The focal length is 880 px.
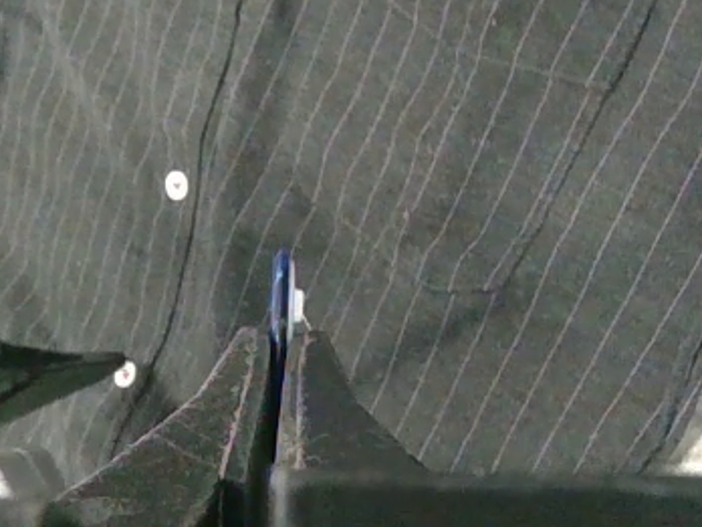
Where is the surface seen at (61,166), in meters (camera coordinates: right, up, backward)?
(-0.136, 0.045, -0.405)

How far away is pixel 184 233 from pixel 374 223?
99 mm

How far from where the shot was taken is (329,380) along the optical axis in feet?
0.38

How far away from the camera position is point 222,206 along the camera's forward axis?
0.34 meters

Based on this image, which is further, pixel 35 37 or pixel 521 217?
pixel 35 37

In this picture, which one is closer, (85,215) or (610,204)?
(610,204)

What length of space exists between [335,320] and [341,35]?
98 mm

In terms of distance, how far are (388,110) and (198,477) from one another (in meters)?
0.22

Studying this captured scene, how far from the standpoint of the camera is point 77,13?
387 mm

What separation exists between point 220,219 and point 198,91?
0.167ft

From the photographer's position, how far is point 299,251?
0.31 m

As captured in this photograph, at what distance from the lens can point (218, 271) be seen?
343mm

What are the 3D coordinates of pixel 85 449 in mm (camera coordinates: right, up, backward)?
(-119, -83, -391)

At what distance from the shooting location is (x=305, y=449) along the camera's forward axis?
8.9 cm

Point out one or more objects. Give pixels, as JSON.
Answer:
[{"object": "thin blue brooch", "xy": [279, 287]}]

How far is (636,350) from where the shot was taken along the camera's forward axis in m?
0.24

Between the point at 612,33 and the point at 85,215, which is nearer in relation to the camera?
the point at 612,33

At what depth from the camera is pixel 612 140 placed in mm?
235
